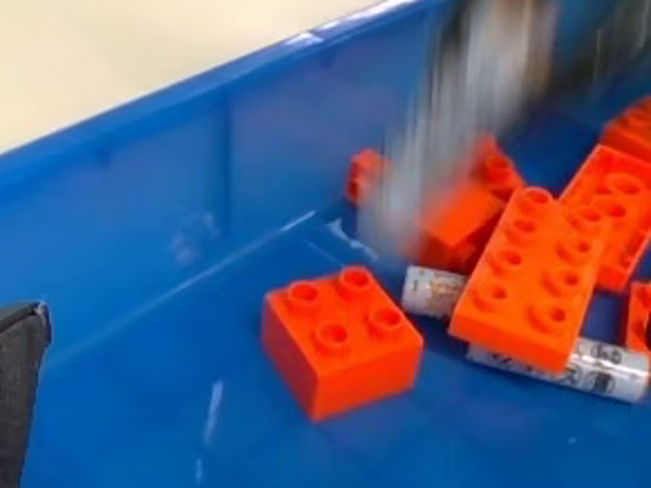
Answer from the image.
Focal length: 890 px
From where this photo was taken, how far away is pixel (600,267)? 10.5 inches
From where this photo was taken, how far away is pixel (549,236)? 10.1 inches
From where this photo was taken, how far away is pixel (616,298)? 10.7 inches
